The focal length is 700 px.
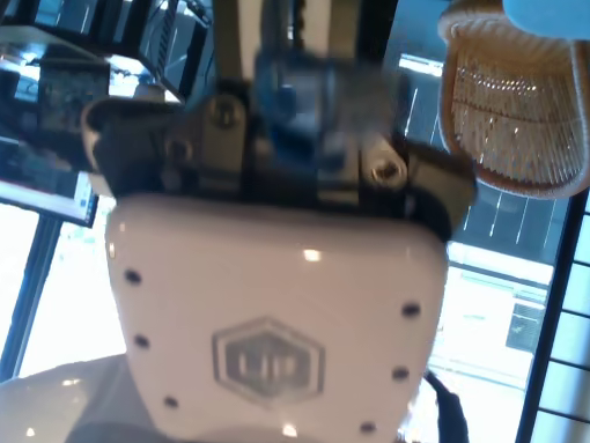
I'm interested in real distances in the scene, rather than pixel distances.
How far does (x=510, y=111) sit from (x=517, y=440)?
1.08 meters

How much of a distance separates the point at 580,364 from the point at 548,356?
4.04 inches

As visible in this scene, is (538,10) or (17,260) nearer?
(538,10)

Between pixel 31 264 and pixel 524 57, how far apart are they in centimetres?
185.1

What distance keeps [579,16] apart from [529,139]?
886 mm

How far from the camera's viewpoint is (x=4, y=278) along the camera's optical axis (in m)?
2.63

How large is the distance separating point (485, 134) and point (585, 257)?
1.738 ft

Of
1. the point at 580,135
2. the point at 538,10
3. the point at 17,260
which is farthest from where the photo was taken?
the point at 17,260

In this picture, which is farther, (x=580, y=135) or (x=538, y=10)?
(x=580, y=135)

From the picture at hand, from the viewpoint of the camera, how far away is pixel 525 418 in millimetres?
2321

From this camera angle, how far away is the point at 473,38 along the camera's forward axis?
2.07 metres

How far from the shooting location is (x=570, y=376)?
2.31 meters

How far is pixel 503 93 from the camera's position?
7.377ft

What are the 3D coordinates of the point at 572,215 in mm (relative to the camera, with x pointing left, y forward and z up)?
(-922, 2336, 19)

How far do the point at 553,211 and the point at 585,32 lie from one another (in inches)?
54.34

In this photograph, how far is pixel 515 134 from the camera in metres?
2.30

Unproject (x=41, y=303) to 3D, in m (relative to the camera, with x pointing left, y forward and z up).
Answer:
(0.952, 2.682, -0.309)

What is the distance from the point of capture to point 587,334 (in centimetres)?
231.5

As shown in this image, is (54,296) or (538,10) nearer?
(538,10)

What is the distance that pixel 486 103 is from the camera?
228.1cm

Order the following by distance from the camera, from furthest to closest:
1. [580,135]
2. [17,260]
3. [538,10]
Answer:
1. [17,260]
2. [580,135]
3. [538,10]

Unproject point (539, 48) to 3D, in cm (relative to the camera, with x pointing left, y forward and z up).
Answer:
(-70.5, 203.2, 49.9)

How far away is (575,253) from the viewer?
92.18 inches
